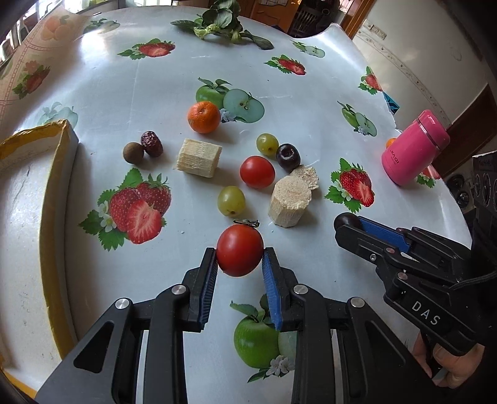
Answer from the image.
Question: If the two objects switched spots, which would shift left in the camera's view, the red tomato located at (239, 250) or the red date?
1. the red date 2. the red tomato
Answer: 2. the red tomato

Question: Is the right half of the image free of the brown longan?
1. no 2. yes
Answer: 2. yes

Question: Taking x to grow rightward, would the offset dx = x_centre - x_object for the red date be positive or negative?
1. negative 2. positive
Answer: 2. positive

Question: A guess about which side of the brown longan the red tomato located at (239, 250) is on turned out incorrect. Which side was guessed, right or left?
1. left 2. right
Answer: 1. left

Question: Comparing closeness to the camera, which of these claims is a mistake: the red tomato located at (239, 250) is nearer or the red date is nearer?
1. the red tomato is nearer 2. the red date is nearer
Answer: 2. the red date is nearer

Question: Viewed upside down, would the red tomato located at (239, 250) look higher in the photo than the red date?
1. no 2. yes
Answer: 2. yes

